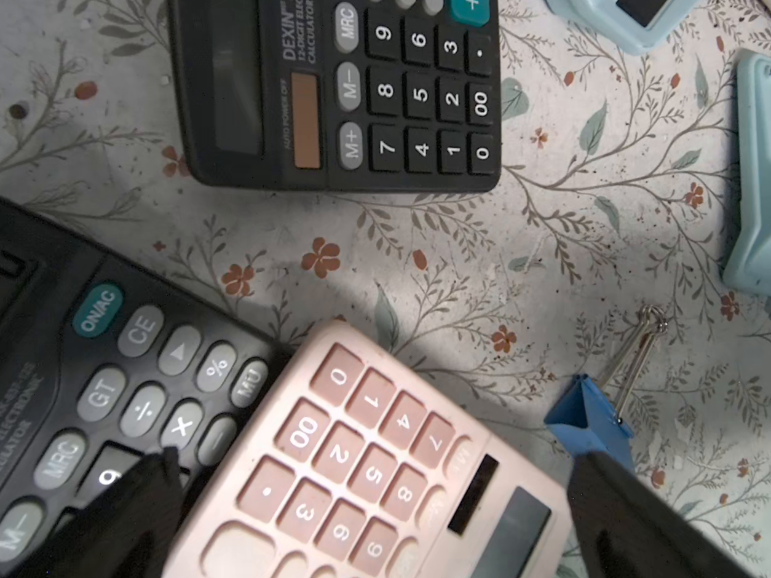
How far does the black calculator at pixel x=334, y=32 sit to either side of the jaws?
Left by 13 mm
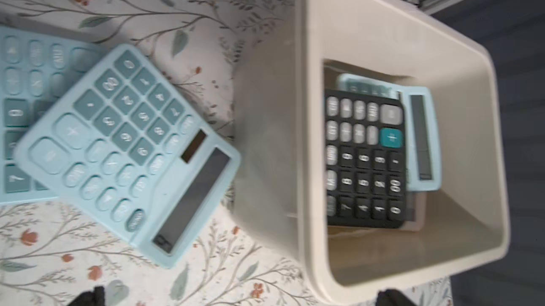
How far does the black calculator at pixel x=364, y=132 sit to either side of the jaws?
Right by 120 mm
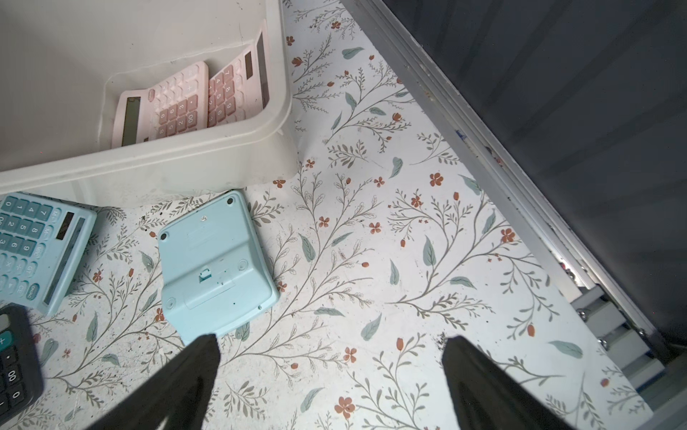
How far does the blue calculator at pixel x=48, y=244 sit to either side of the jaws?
Left by 363 mm
